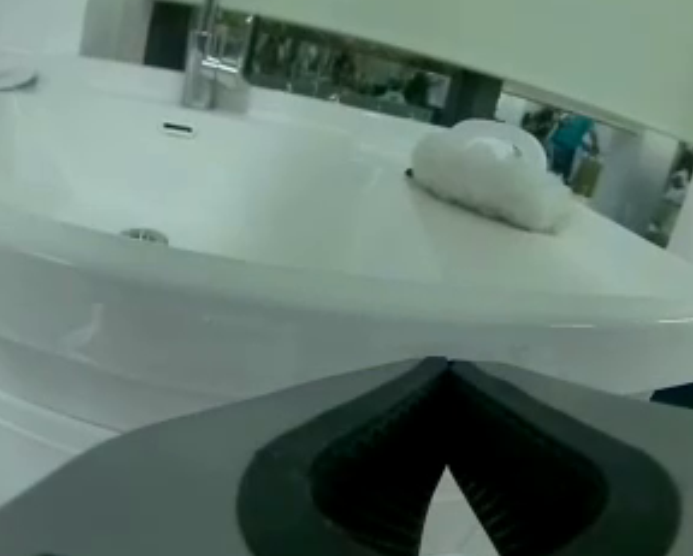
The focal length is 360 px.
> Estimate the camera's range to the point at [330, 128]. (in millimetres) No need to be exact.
528
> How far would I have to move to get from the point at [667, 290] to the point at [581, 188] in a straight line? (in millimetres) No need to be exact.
1418
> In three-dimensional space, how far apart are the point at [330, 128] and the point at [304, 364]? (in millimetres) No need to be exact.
467
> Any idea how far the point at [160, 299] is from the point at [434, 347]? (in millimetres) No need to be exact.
99
